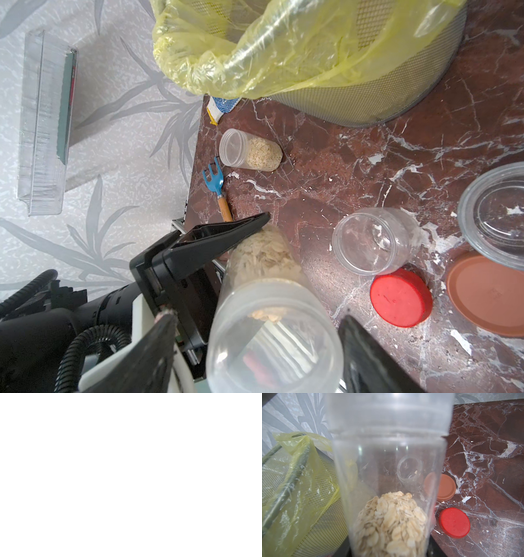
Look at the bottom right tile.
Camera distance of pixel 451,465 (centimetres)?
32.7 centimetres.

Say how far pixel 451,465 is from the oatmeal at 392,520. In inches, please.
13.7 inches.

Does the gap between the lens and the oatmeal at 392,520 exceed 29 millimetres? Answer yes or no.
Yes.

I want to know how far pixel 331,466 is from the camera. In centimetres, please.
19.7 centimetres.

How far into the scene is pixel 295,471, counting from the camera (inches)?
5.0 inches.

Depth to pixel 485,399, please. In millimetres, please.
402 millimetres.

